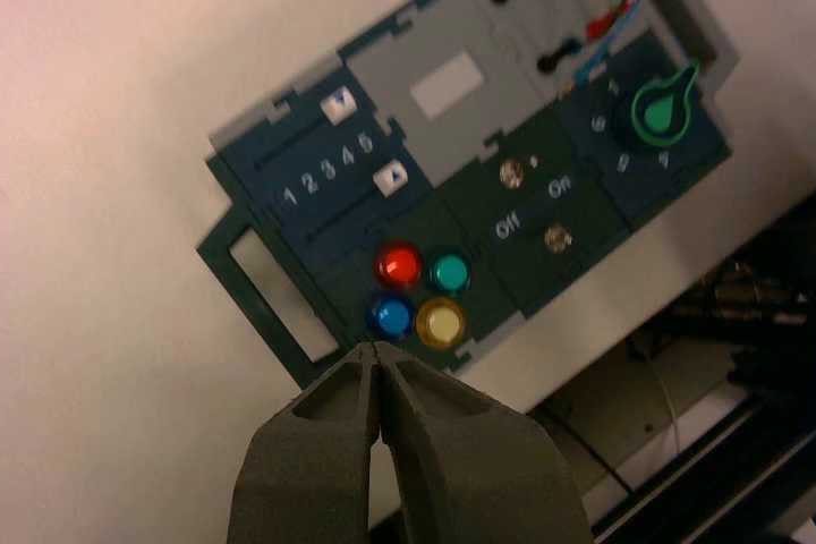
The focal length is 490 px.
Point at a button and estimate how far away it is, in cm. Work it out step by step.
Location: (399, 257)
Opposite edges: (375, 265), (422, 265)
Apparent size = 422 - 375 = 47 px
Real size: about 2.9 cm
Distance = focal length * real size / apparent size = 490 * 2.9 / 47 = 30.2 cm
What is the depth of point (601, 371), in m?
0.592
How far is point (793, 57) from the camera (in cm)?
44.2
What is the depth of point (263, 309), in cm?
30.7
